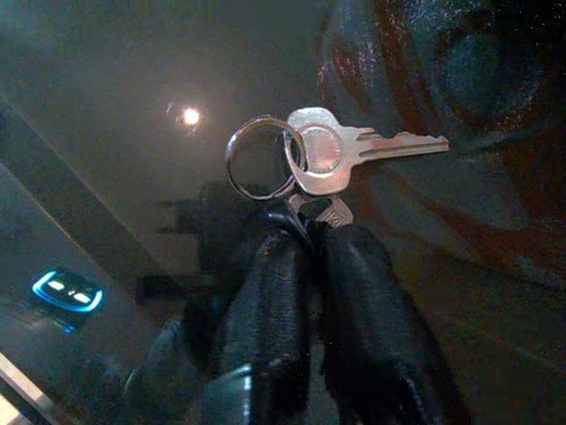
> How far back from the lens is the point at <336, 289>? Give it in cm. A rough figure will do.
7 cm.
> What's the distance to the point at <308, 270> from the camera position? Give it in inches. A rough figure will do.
The depth is 3 in.
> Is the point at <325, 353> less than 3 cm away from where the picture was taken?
no
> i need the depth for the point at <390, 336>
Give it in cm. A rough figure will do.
About 6 cm.
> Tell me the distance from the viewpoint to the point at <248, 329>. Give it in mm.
Roughly 62 mm from the viewpoint.
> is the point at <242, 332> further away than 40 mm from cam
yes
